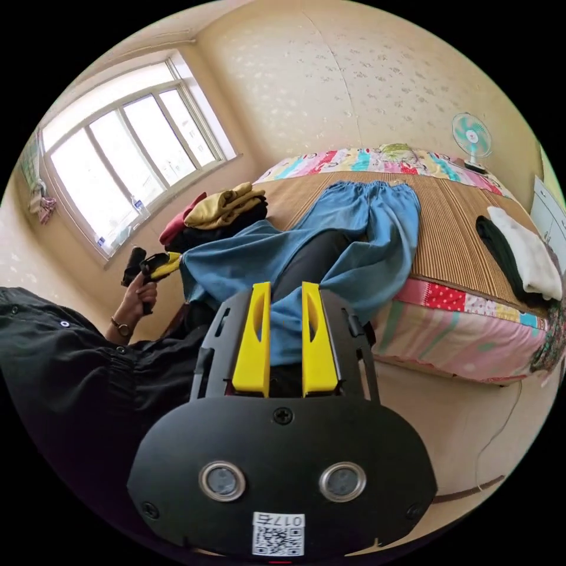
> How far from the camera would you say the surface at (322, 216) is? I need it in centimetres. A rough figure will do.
62 cm
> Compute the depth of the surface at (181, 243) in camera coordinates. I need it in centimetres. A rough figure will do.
70 cm
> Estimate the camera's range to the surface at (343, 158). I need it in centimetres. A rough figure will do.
112 cm
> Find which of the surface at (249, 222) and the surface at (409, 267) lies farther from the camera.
the surface at (249, 222)
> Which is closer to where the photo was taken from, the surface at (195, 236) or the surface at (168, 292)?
the surface at (195, 236)
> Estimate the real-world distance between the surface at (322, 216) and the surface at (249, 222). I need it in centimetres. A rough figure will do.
30 cm
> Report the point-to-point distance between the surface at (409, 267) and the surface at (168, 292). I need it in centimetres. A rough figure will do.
181 cm
